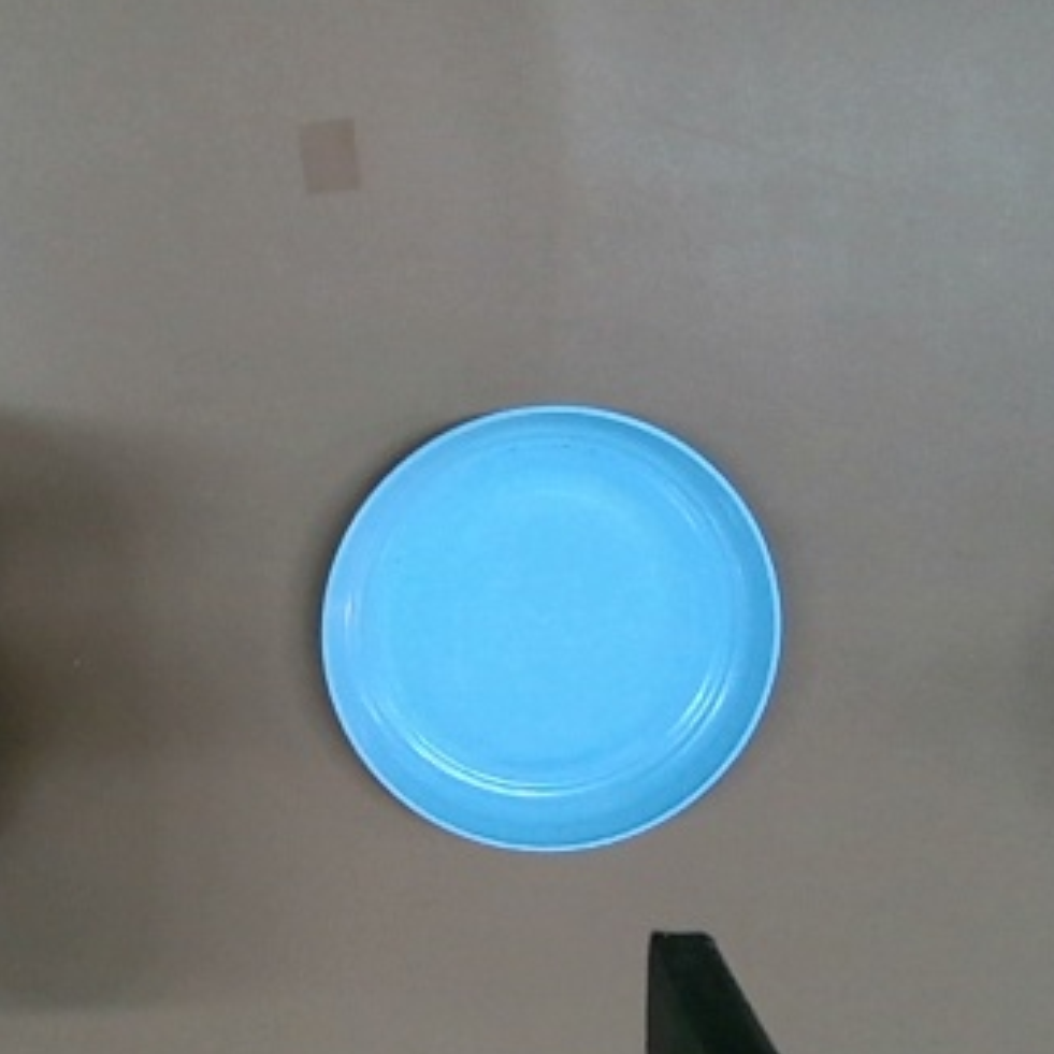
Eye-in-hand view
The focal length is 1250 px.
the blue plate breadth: 200 mm
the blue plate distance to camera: 559 mm
